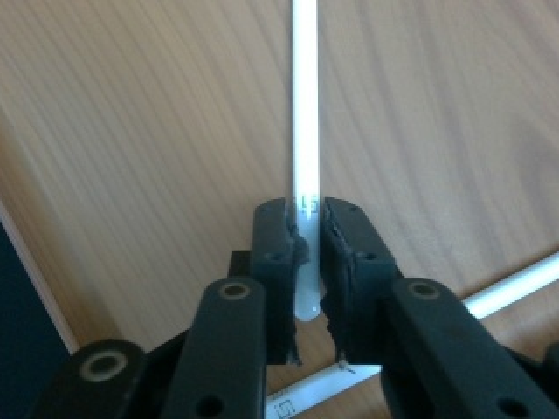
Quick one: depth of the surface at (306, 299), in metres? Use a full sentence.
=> From the lens, the surface at (306, 299) is about 0.095 metres away.
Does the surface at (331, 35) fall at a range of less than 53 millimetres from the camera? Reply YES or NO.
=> NO.
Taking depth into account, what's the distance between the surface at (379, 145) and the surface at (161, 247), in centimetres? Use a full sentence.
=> The segment joining the surface at (379, 145) and the surface at (161, 247) has a length of 7.1 centimetres.
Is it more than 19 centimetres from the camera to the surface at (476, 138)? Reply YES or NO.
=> NO.
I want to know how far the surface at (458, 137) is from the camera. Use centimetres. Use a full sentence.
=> Measured from the camera, the surface at (458, 137) is 11.2 centimetres away.
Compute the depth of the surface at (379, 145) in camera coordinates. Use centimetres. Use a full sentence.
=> The estimated depth of the surface at (379, 145) from the camera is 11.2 centimetres.
